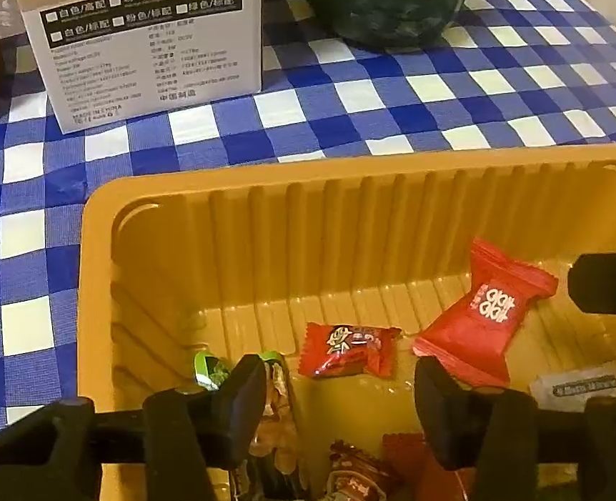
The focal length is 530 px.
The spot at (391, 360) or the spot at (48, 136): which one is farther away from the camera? spot at (48, 136)
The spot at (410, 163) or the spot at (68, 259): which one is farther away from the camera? spot at (68, 259)
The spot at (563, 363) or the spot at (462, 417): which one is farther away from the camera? spot at (563, 363)
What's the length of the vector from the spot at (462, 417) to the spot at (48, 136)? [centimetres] 30.5
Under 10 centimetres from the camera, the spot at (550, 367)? No.
